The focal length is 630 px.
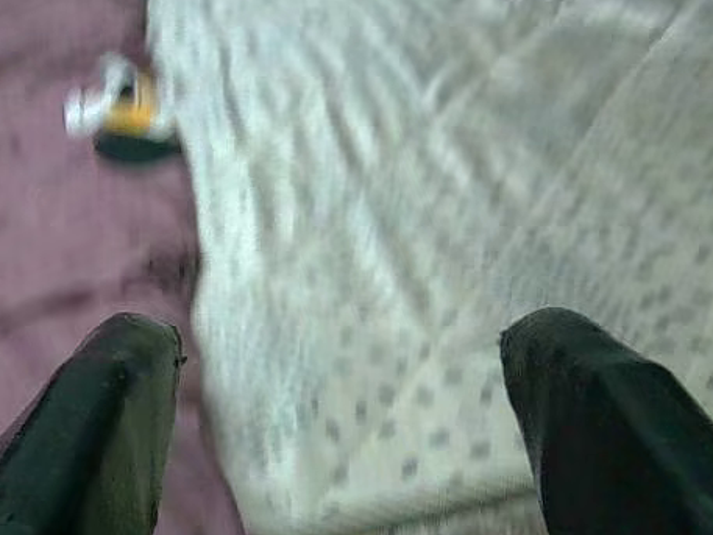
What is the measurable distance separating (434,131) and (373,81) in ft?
0.285

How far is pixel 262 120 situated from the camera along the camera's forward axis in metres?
0.453

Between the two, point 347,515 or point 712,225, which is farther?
point 712,225

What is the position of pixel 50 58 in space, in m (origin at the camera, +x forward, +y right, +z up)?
(0.483, -0.239, 0.163)

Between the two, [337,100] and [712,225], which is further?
[337,100]

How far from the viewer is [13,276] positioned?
0.275 m

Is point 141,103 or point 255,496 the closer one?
point 255,496

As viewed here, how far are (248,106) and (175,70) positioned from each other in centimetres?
10.5

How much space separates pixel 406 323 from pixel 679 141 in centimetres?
22.3

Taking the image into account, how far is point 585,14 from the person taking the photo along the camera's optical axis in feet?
1.835

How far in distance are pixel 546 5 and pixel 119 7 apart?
0.381 metres

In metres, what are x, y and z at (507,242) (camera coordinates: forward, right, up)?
(0.337, 0.078, 0.013)

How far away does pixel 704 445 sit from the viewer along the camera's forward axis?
2.57 inches

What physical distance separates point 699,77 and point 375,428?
363mm

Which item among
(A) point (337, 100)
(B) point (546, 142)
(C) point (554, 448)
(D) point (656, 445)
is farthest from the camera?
(A) point (337, 100)

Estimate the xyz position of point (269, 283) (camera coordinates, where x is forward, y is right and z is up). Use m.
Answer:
(0.320, -0.045, -0.008)

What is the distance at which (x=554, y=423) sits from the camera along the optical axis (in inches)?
3.45

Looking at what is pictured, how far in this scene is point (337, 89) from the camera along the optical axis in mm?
482

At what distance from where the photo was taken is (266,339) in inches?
11.44

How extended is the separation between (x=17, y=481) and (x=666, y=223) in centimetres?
34.5

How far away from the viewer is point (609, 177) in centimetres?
37.6

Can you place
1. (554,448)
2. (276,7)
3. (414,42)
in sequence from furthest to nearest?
1. (276,7)
2. (414,42)
3. (554,448)

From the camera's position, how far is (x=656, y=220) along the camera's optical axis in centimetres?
34.4
